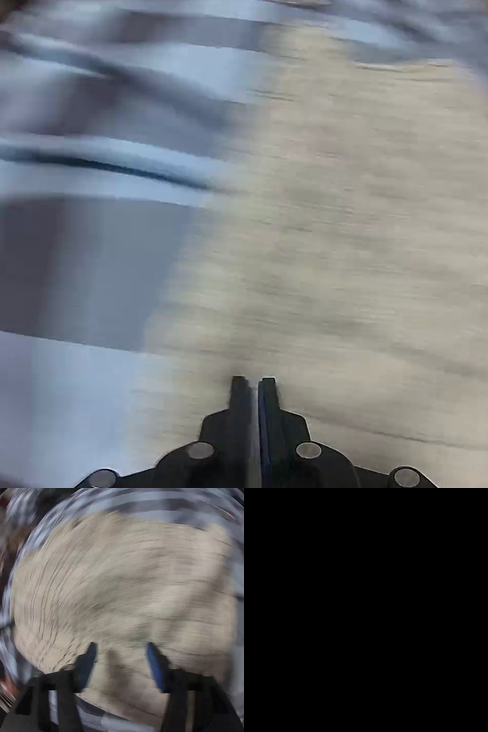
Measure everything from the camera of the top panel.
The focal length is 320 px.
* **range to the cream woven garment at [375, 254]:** 12.2 cm.
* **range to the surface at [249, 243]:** 11.8 cm.
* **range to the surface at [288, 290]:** 10.8 cm.
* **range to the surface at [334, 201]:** 13.0 cm.
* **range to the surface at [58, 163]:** 12.5 cm.
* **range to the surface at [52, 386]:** 9.2 cm.
